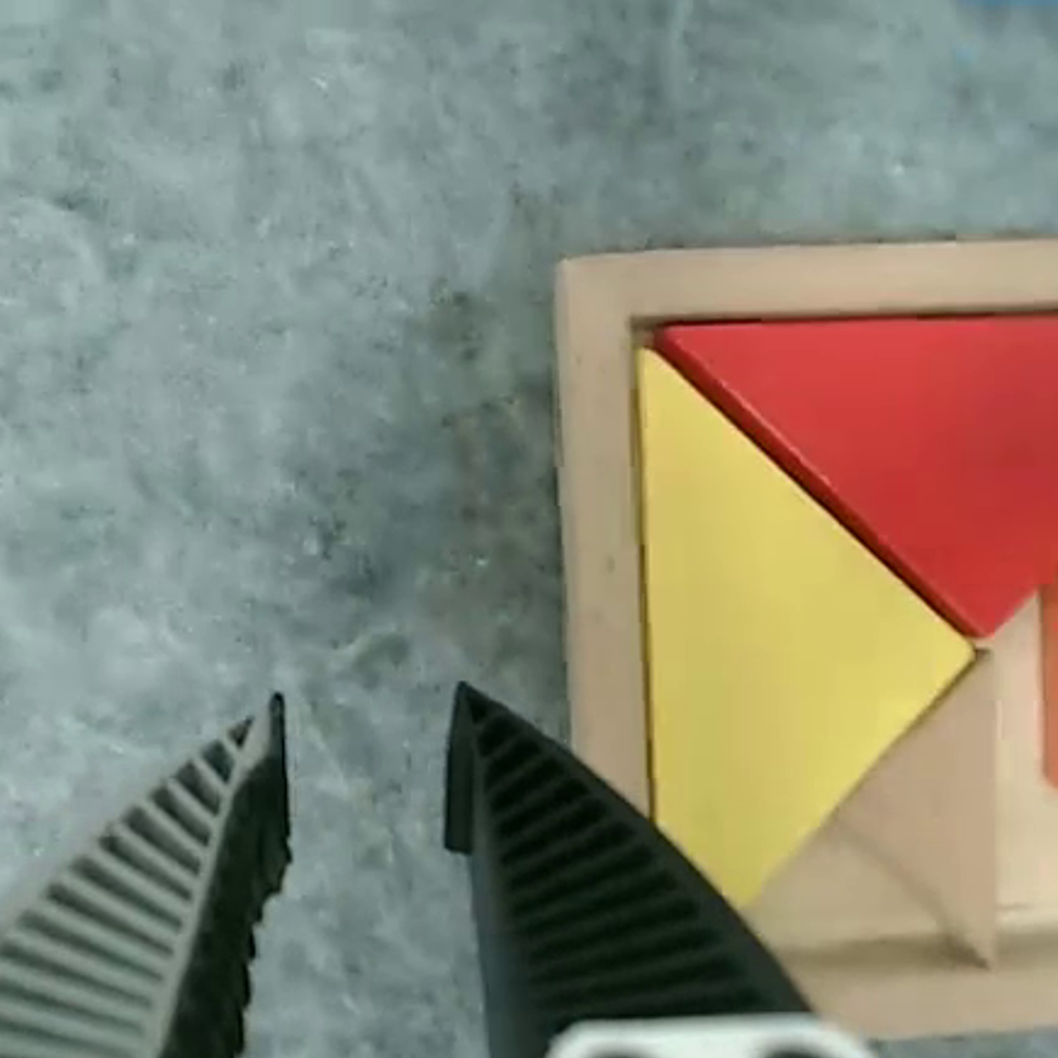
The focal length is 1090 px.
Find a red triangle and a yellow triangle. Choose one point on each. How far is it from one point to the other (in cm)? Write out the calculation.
Red triangle: at (976, 443), depth ≈ 16.7 cm
Yellow triangle: at (796, 655), depth ≈ 16.5 cm
Offset in the image plane ≈ 4.2 cm
Depth offset = 16.7 - 16.5 = 0.2 cm
Distance = √(offset in the image plane² + depth offset²) = √(4.2² + 0.2²) = 4.2 cm
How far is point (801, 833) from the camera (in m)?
0.165
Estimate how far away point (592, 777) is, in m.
0.113
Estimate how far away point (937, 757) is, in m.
0.170
